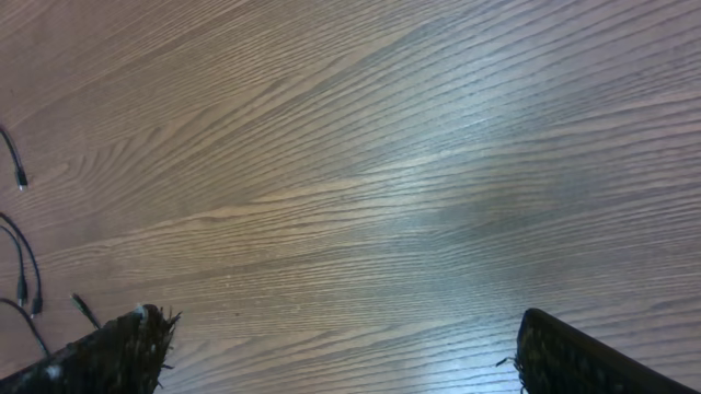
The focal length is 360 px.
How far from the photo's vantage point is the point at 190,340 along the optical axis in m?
0.469

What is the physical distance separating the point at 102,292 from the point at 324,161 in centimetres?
40.4

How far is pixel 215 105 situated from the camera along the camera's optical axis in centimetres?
41.6

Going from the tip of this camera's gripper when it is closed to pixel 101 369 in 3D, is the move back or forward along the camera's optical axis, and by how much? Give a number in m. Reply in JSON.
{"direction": "back", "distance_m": 0.025}

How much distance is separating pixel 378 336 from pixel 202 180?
0.276 meters

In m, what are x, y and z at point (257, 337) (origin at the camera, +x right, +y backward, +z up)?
(-0.109, -0.432, -0.173)

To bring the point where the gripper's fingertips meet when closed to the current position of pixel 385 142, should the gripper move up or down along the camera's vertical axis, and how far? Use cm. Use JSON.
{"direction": "up", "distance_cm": 8.7}

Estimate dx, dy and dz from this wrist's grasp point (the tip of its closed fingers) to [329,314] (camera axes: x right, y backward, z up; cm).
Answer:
(-2.0, -30.1, -9.8)

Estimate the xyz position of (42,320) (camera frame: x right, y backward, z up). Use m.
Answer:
(-0.495, -0.570, -0.202)

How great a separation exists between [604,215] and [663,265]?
0.193 feet

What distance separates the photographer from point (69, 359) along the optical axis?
63 mm

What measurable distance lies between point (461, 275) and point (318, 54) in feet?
0.871

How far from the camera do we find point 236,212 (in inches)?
16.62

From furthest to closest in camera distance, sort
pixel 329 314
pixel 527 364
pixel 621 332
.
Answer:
pixel 329 314 > pixel 621 332 > pixel 527 364

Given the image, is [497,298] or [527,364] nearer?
[527,364]

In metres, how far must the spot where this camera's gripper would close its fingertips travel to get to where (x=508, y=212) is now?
0.272

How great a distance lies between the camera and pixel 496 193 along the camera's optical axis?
0.324 metres

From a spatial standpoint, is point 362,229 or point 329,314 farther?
point 329,314

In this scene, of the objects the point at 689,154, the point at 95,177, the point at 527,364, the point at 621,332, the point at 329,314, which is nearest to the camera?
the point at 527,364

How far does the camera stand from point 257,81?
1.293 ft

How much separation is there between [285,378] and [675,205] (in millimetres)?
423

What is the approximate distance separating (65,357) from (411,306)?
1.090ft

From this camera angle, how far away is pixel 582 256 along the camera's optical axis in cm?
30.7

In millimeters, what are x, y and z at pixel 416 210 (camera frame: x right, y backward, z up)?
(68, -351, -15)

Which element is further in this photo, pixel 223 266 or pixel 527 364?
pixel 223 266

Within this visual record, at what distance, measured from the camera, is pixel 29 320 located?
581mm

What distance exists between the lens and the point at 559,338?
7.9cm
